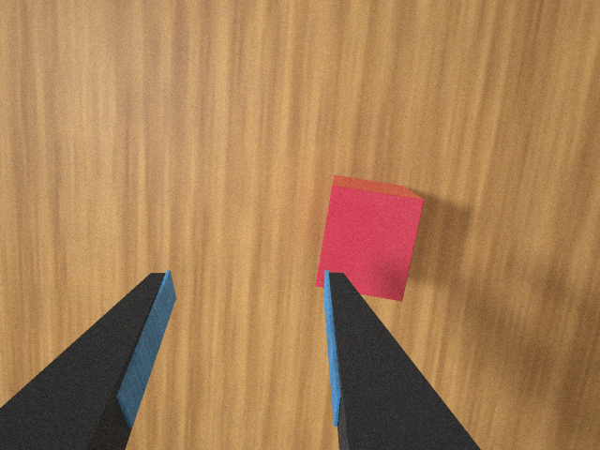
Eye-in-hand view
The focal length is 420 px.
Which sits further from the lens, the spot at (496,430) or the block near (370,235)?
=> spot at (496,430)
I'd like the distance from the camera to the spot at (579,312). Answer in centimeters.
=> 22.3
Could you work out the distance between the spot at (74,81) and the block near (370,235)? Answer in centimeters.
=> 18.0
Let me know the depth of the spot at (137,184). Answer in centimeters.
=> 23.3
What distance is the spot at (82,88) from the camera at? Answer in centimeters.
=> 22.5
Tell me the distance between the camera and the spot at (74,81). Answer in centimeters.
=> 22.5
